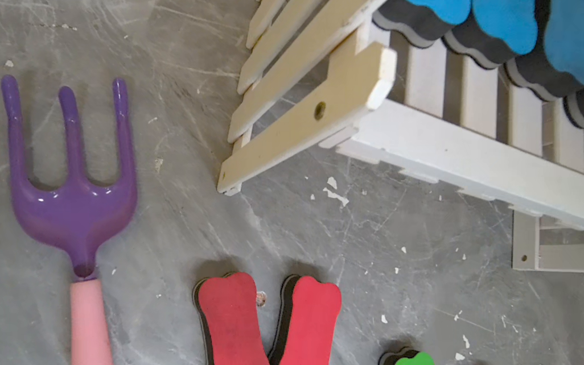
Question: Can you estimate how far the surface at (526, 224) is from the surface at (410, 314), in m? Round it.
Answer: 0.14 m

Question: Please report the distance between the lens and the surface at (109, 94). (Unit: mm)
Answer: 244 mm

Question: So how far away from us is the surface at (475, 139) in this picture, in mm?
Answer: 174 mm

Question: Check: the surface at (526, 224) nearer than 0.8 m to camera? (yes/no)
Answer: yes

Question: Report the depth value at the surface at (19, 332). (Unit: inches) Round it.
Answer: 8 in

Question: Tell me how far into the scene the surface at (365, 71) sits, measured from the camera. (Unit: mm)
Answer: 126 mm

